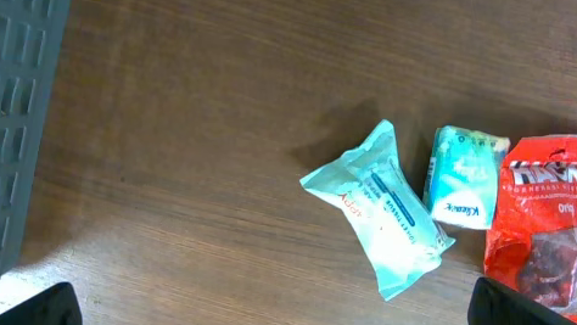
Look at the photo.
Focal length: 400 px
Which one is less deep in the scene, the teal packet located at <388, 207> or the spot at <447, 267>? teal packet located at <388, 207>
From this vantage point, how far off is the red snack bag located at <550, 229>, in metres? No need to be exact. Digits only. 0.30
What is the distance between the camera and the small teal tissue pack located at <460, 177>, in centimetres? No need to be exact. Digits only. 31
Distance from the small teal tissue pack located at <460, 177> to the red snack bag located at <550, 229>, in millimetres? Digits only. 77
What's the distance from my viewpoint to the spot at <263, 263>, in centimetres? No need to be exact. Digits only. 35
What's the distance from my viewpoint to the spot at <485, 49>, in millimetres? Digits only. 333
